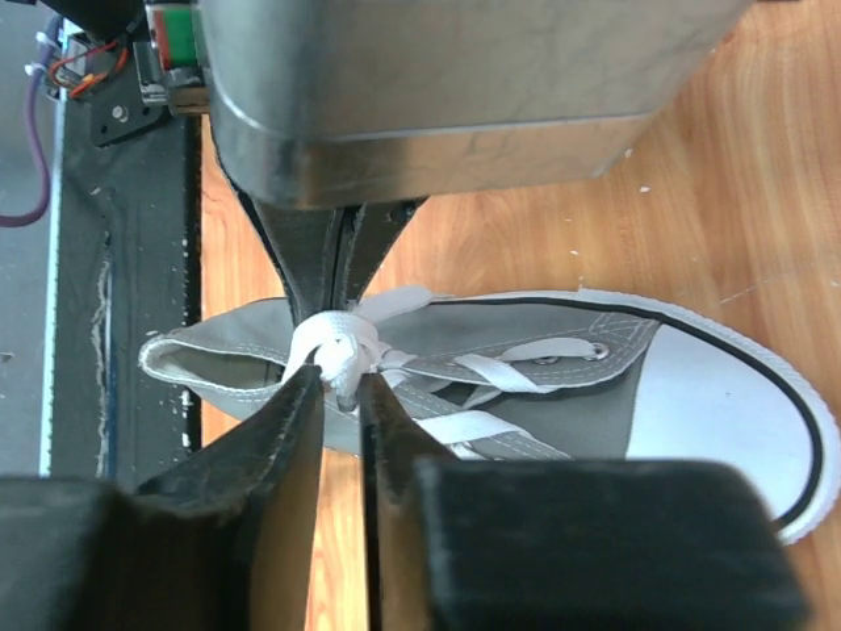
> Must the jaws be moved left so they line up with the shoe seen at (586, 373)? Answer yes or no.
no
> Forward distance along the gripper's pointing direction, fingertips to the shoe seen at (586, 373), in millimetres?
approximately 24mm
